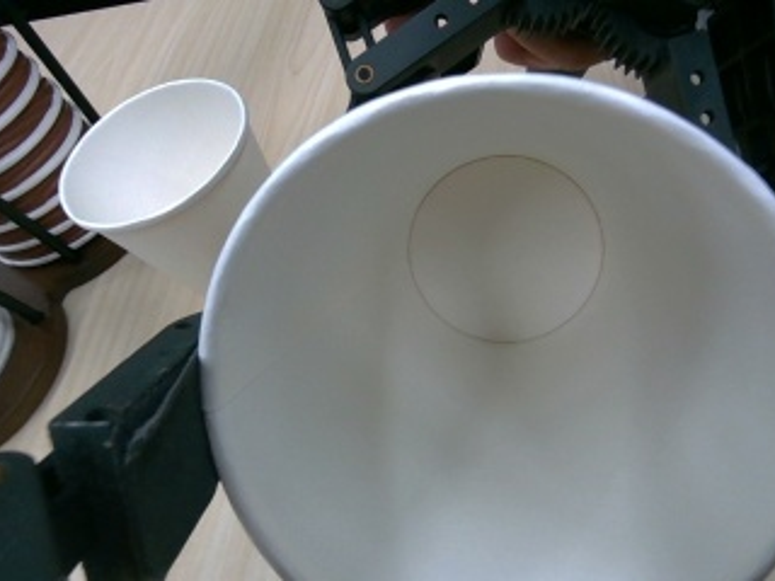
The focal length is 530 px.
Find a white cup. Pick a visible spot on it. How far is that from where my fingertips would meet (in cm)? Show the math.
Where the fingertips would meet: at (476, 321), depth ~ 11.2 cm
White cup: at (165, 168), depth ~ 22.9 cm
Ahead = object depth - fingertip depth = 22.9 - 11.2 = 11.7 cm
Right of the fingertips ~ -12.5 cm
Down from the fingertips ~ -6.0 cm
Straight-line distance = sqrt(ahead**2 + right**2 + down**2) = sqrt(11.7**2 + (-12.5)**2 + (-6.0)**2) = 18.1 cm
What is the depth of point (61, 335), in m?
0.272
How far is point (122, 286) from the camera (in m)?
0.287
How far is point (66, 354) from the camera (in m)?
0.270
